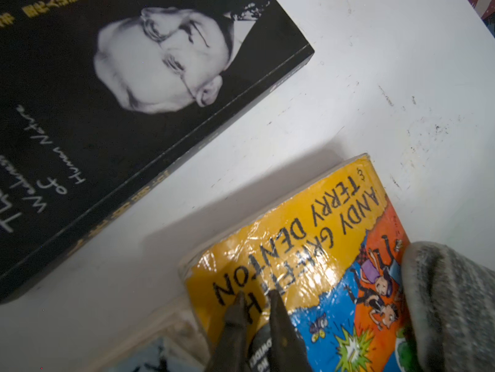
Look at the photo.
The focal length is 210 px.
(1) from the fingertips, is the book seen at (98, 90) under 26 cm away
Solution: Yes.
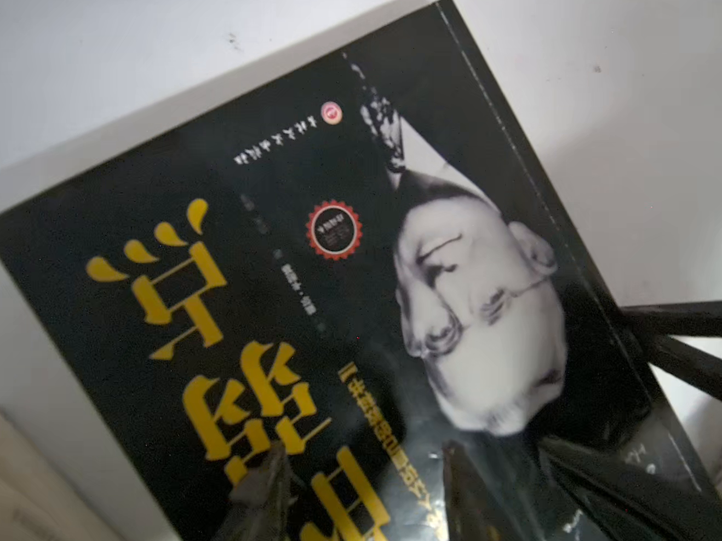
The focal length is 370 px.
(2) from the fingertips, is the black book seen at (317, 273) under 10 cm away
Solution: Yes.
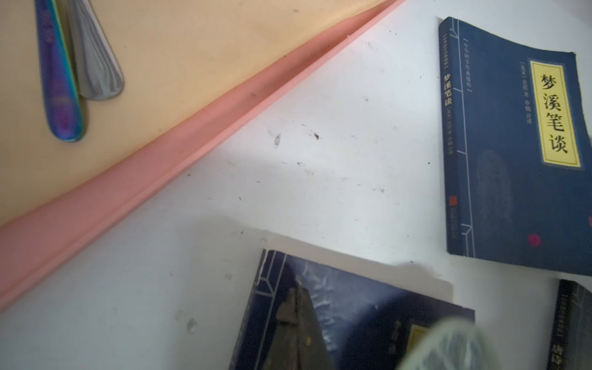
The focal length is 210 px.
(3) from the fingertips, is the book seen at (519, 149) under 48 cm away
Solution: Yes.
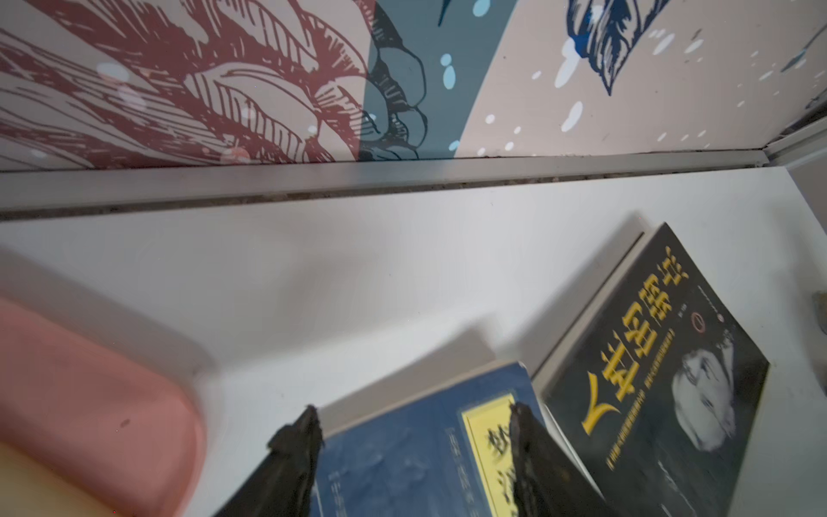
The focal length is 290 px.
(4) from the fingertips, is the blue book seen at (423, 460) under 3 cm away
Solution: No.
